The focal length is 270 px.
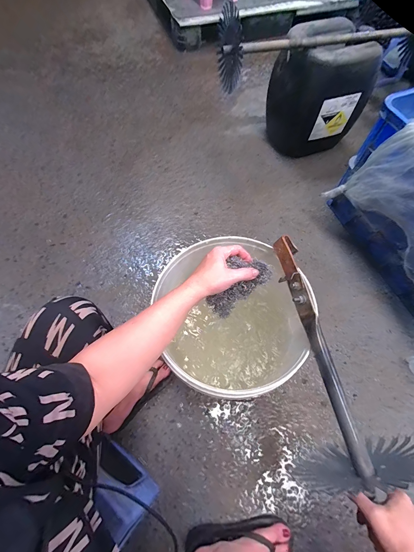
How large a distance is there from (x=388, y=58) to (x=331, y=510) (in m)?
2.000

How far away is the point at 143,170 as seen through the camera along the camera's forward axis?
45.13 inches

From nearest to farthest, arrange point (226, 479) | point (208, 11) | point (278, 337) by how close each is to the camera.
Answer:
point (278, 337), point (226, 479), point (208, 11)

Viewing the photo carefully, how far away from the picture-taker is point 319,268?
919 millimetres

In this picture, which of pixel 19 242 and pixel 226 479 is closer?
pixel 226 479

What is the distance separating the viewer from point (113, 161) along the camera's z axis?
1.182 m

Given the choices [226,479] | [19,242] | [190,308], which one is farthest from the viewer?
[19,242]

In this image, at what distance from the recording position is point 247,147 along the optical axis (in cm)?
123.5

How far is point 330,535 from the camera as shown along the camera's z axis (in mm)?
619

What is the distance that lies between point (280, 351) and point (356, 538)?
0.494 metres

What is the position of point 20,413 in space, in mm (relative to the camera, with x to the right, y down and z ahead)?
(-147, 107, 208)

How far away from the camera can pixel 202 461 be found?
0.677 metres

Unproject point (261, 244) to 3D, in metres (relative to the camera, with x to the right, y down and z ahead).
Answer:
(0.115, -0.066, 0.560)

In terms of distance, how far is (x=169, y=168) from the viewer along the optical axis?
1.164m

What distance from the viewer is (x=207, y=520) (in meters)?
0.620

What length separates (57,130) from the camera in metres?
1.343

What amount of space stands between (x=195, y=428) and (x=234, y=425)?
0.103m

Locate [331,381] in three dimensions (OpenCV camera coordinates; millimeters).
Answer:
(197, 167, 420)

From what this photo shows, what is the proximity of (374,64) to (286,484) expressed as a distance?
4.229 feet

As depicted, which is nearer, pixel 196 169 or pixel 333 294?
pixel 333 294

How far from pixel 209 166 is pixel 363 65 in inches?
24.56

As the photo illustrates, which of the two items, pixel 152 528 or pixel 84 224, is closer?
pixel 152 528

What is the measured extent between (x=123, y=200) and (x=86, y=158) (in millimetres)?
345
